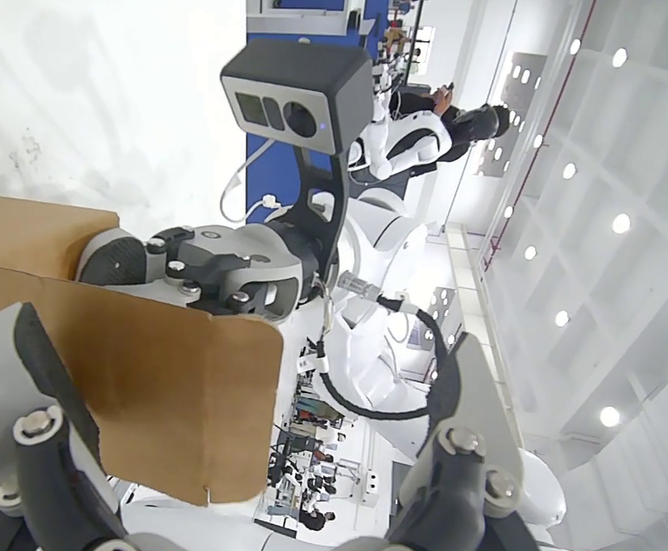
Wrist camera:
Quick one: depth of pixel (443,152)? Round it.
243 centimetres
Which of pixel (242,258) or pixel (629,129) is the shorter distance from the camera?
Pixel (242,258)
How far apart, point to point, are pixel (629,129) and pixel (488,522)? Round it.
790 centimetres
